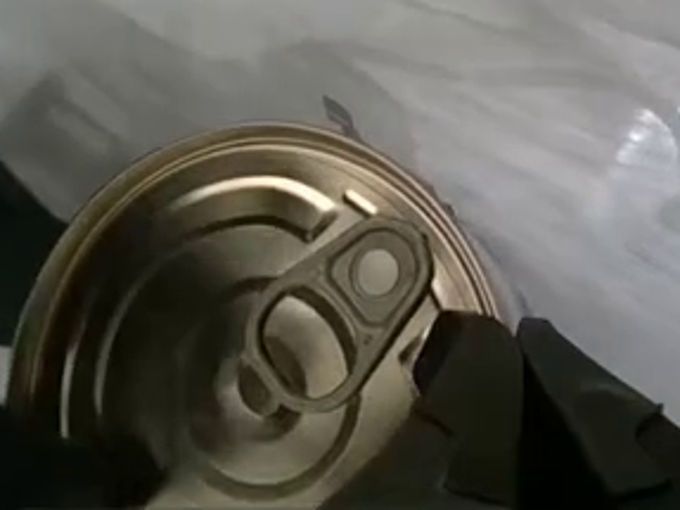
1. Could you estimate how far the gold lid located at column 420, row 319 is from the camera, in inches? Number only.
5.0
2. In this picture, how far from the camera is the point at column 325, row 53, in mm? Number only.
157
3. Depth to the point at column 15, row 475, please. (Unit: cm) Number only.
12.9
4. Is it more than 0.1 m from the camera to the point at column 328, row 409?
yes
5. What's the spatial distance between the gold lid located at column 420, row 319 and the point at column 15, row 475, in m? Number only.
0.069
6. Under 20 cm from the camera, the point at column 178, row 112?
yes
